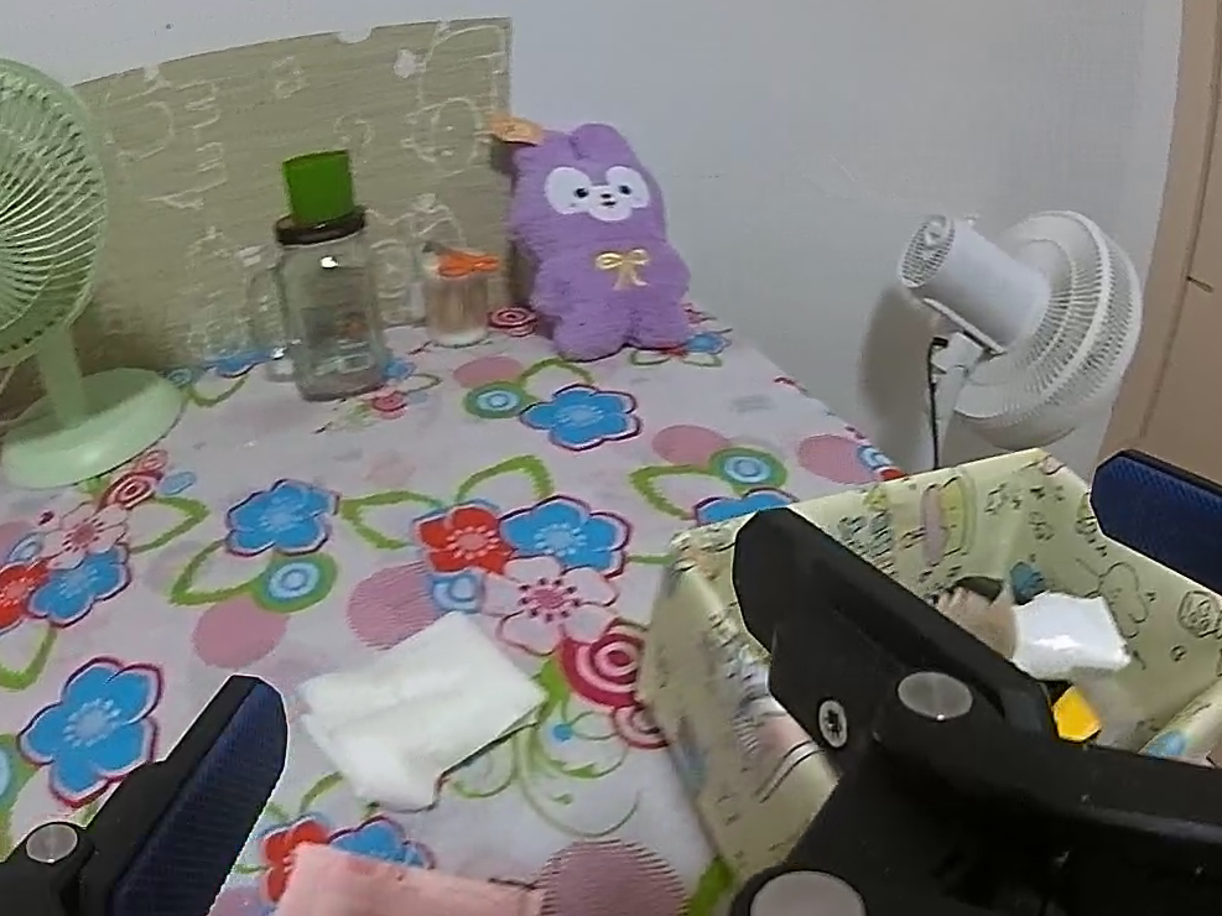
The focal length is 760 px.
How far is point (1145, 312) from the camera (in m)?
0.995
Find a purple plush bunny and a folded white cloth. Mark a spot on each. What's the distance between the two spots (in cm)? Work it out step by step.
Purple plush bunny: pixel (602, 244), depth ≈ 60.1 cm
Folded white cloth: pixel (417, 707), depth ≈ 28.8 cm
Difference across the image ≈ 29.0 cm
Depth difference = 60.1 - 28.8 = 31.3 cm
Distance = √(difference across the image² + depth difference²) = √(29.0² + 31.3²) = 42.7 cm
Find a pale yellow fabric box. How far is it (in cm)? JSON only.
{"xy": [1179, 610], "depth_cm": 22.9}
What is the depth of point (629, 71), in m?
0.651
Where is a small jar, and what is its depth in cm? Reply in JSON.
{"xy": [457, 298], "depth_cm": 62.9}
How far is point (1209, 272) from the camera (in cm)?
85.1
